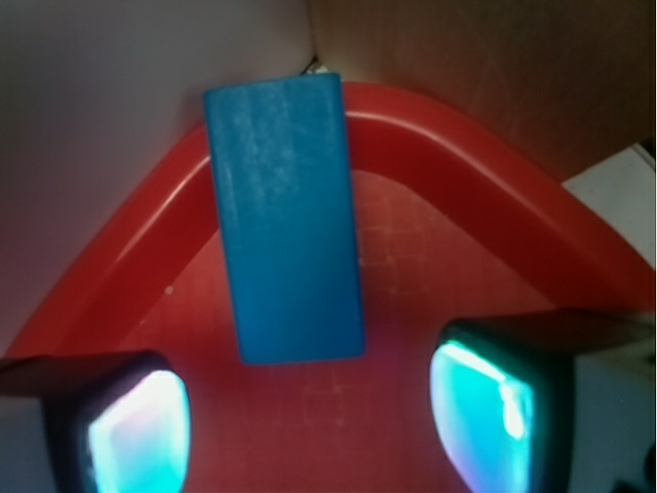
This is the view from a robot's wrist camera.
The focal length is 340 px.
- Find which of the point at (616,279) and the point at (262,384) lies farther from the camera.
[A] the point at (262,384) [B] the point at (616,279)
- A
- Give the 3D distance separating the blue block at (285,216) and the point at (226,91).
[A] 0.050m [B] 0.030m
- B
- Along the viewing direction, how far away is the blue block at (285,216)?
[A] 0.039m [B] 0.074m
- B
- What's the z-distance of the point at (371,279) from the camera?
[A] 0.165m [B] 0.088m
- B
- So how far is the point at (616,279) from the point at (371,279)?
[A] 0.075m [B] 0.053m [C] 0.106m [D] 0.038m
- B
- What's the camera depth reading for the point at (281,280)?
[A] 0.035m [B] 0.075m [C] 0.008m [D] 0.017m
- B
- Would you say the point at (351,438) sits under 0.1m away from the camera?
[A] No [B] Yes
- B
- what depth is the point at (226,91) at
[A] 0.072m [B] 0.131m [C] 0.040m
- A
